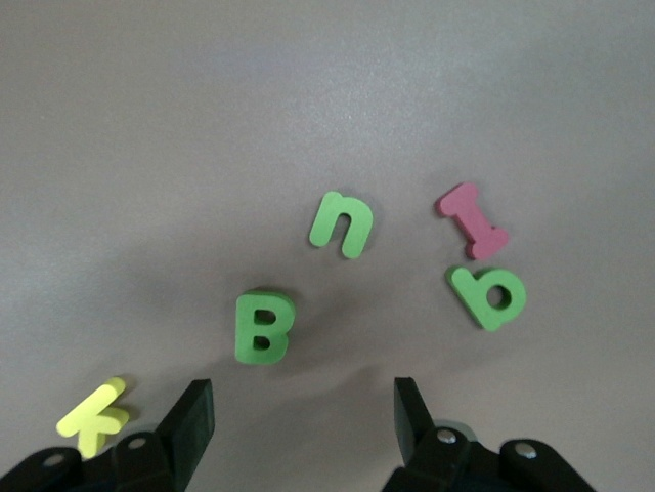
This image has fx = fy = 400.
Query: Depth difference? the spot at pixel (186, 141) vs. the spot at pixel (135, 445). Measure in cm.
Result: Measured from the camera, the spot at pixel (186, 141) sits behind the spot at pixel (135, 445) by 5.7 centimetres.
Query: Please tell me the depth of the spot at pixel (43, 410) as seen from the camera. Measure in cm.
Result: From the viewpoint of this photo, the spot at pixel (43, 410) is 18.0 centimetres away.
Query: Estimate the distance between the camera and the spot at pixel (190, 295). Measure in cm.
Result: From where the picture was taken, the spot at pixel (190, 295) is about 17.4 centimetres away.
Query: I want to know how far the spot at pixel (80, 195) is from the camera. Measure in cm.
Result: Seen from the camera, the spot at pixel (80, 195) lies at a depth of 16.7 centimetres.
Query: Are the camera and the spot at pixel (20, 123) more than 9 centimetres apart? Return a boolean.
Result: true
